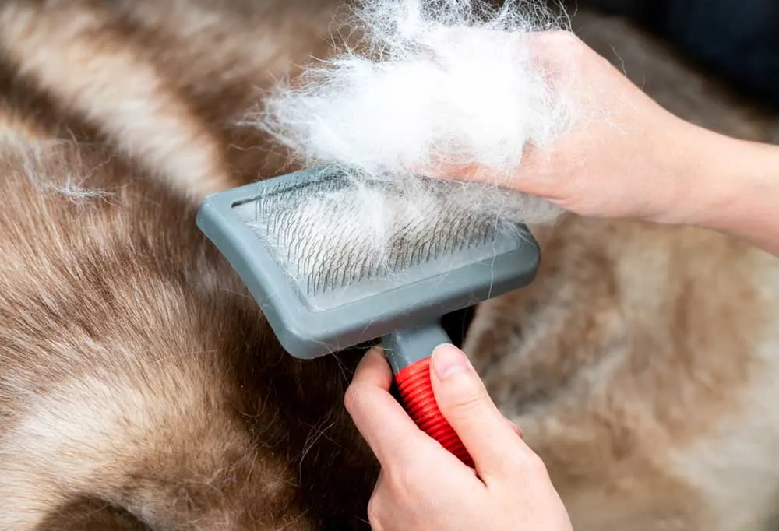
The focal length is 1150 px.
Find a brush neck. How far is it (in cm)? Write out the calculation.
Position in the image: (413, 344)
Endpoints: (386, 356), (443, 329)
Size in pixels = sqrt((443 - 386)**2 + (356 - 329)**2) = 63 px
True size ~ 2.4 cm
Distance = focal length * true size / size in pixels = 1150 * 2.4 / 63 = 43.8 cm
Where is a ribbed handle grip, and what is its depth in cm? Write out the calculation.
Position in the image: (428, 408)
Endpoints: (403, 367), (471, 467)
Size in pixels = sqrt((471 - 403)**2 + (467 - 367)**2) = 121 px
True size ~ 4.6 cm
Distance = focal length * true size / size in pixels = 1150 * 4.6 / 121 = 43.7 cm
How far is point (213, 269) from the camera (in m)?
0.496
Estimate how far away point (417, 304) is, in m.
0.432
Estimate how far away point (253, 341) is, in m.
0.478
